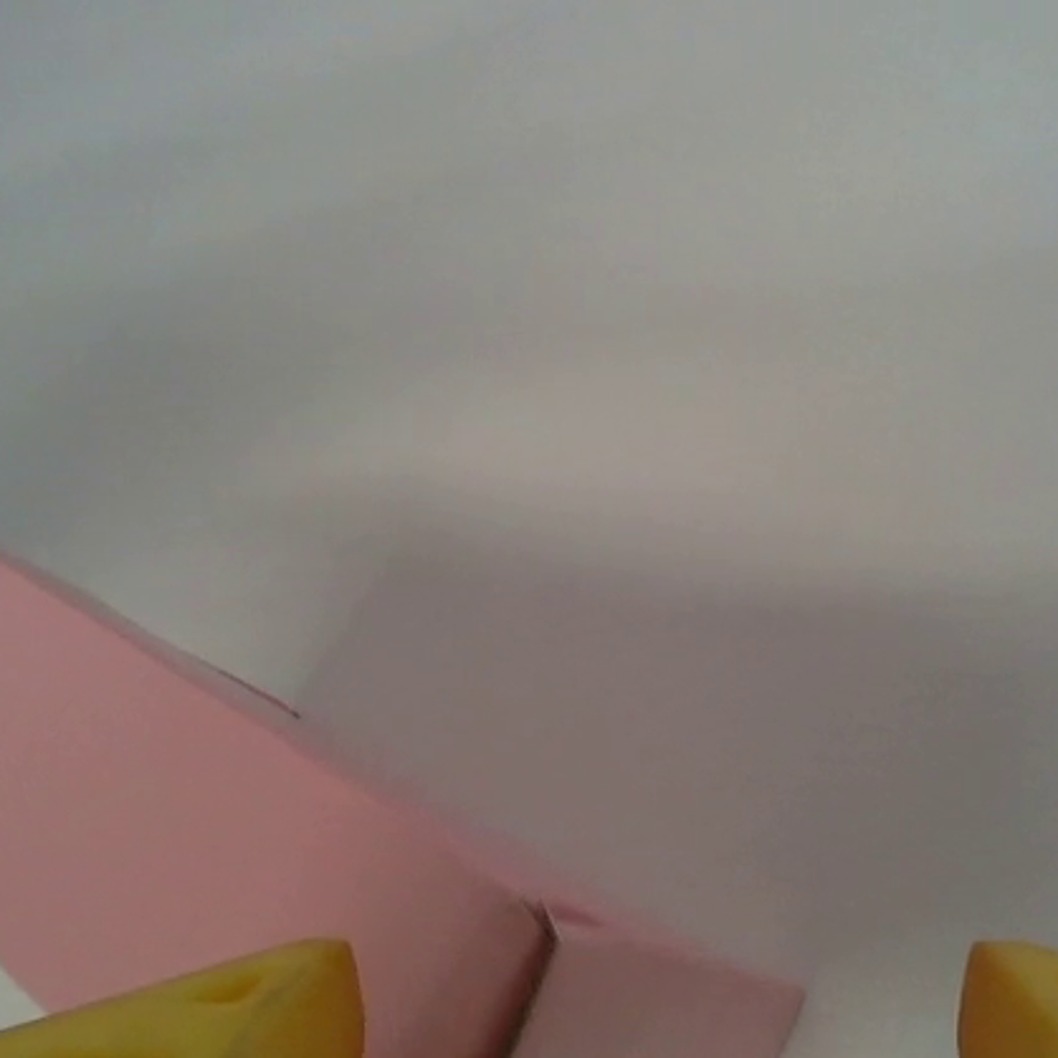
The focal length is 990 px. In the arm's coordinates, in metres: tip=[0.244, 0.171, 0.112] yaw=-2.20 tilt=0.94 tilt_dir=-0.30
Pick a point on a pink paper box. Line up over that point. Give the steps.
Pink paper box: pixel (130, 821)
Spot straight below the gripper: (897, 1008)
Error right in the picture ≈ -0.076 m
Error up in the picture ≈ 0.021 m
Picture right, in the arm's axes = (cos(yaw), sin(yaw)) = (cos(-2.20), sin(-2.20)) = (-0.589, -0.808)
Picture up, in the arm's axes = (-sin(yaw), cos(yaw)) = (0.808, -0.589)
Move = error right × picture right + error up × picture up = -0.076 × (-0.589, -0.808) + 0.021 × (0.808, -0.589) = (0.062, 0.049) m
Goal = tip + move = (0.244, 0.171) + (0.062, 0.049) = (0.306, 0.220) m
Length of the move = √(0.062² + 0.049²) = 0.079 m
Lined up before moving (within 0.02 m)? 0.079 ≥ 0.02, so no
